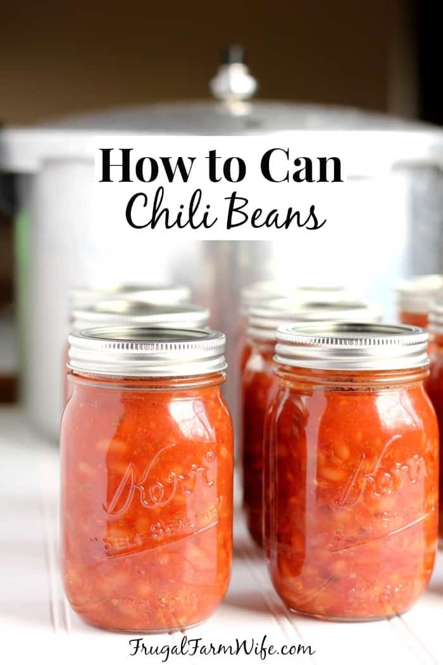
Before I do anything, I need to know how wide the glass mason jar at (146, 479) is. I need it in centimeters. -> In reality, the glass mason jar at (146, 479) is 7.9 cm wide.
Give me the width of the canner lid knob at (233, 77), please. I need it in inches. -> The width across the canner lid knob at (233, 77) works out to 1.3 in.
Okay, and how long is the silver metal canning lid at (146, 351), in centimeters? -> The physical length of the silver metal canning lid at (146, 351) comes to roughly 7.2 cm.
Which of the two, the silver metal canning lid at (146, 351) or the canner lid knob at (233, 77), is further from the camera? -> From the camera's viewpoint, the farther of the silver metal canning lid at (146, 351) and the canner lid knob at (233, 77) is the canner lid knob.
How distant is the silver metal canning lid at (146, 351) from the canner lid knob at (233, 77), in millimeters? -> distance from the canner lid knob at (233, 77) to the silver metal canning lid at (146, 351) is roughly 500 mm
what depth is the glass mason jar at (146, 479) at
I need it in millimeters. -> The distance between the lens and the glass mason jar at (146, 479) is 680 mm.
